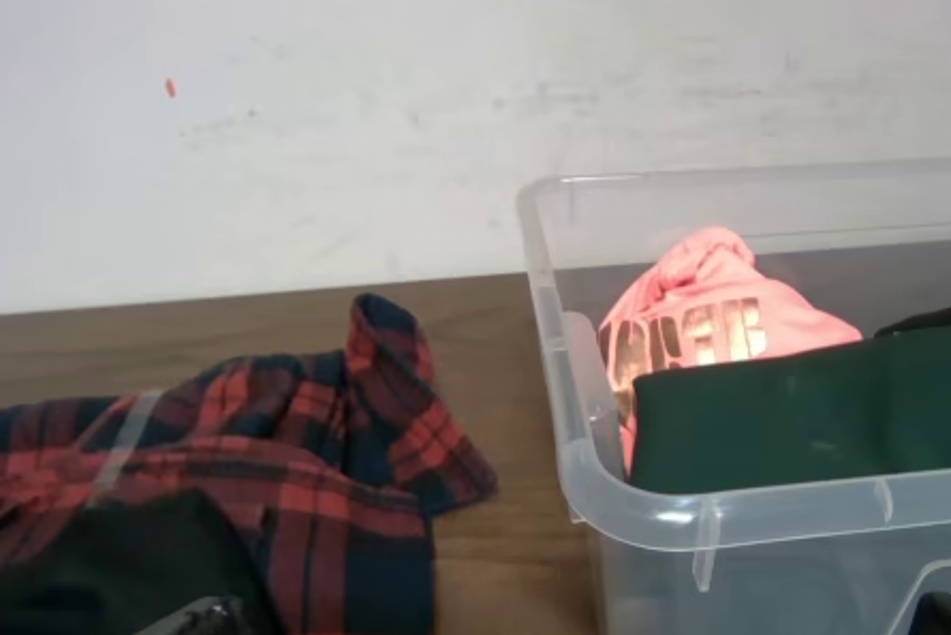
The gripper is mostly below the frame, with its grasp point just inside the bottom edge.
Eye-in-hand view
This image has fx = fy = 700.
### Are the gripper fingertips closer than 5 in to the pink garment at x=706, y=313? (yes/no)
No

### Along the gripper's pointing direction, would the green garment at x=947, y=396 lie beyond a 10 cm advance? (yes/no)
Yes

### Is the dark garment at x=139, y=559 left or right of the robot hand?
Left

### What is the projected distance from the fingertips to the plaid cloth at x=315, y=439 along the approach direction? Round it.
Roughly 22 cm

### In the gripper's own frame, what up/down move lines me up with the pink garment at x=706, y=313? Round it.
Down 5 cm

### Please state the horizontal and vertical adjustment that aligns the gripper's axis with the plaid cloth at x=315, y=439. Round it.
Left 12 cm and down 10 cm

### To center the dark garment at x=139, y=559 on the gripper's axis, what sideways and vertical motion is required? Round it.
Left 15 cm and down 9 cm

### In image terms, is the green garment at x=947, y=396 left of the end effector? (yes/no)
No

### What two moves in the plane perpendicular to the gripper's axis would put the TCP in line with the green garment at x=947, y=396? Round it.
Right 15 cm and down 5 cm

